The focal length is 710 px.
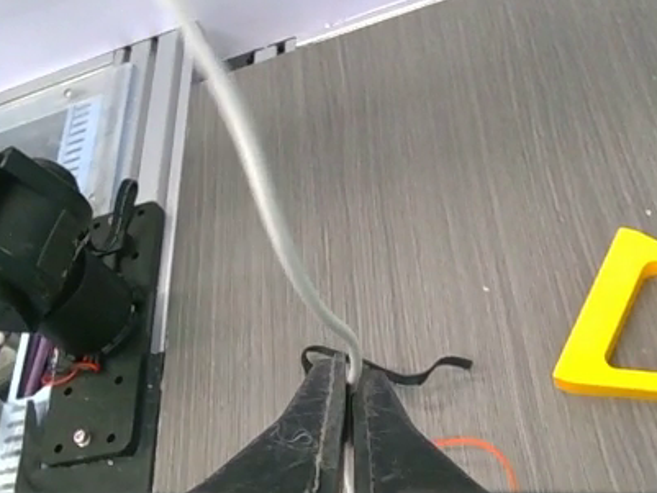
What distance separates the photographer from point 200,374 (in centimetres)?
45.6

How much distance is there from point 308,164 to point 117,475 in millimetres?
250

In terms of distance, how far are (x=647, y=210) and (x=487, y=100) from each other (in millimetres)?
143

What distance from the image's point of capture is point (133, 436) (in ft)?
1.44

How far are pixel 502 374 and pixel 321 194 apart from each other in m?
0.19

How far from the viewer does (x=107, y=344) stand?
472 mm

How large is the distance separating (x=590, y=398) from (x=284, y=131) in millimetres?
311

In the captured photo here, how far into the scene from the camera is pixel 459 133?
1.594 ft

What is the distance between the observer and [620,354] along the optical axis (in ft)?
1.18

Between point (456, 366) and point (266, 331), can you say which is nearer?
point (456, 366)

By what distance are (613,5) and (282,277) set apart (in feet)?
0.98

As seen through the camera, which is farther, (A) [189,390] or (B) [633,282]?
(A) [189,390]

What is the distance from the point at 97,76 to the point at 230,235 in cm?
27.7

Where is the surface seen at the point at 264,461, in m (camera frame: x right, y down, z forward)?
(-0.008, 0.028, 0.091)

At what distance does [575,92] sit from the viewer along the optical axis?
468 millimetres

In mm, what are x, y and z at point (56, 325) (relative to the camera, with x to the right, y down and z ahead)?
(-167, 49, 441)

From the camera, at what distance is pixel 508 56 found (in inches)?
20.01

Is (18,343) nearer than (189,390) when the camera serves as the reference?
No

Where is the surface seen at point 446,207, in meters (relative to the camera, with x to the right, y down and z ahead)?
(0.076, -0.025, 0.455)

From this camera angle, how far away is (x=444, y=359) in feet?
1.28

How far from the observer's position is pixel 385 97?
1.745 feet

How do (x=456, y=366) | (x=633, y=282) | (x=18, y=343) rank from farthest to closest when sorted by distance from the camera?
(x=18, y=343) > (x=456, y=366) > (x=633, y=282)

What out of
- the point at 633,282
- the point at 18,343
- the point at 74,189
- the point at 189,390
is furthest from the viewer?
the point at 18,343
